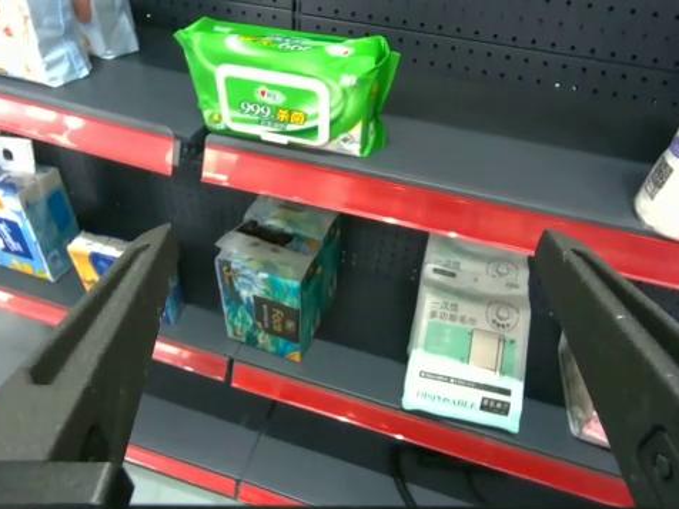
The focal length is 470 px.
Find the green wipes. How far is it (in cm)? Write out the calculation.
Location: (287, 83)
Opposite edges: (191, 77), (387, 98)
Apparent size = sqrt((387 - 191)**2 + (98 - 77)**2) = 197 px
Actual size ~ 18.9 cm
Distance = focal length * actual size / apparent size = 470 * 18.9 / 197 = 45.1 cm
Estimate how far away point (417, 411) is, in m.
0.69
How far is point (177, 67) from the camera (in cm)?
59.7
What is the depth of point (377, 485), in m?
0.94
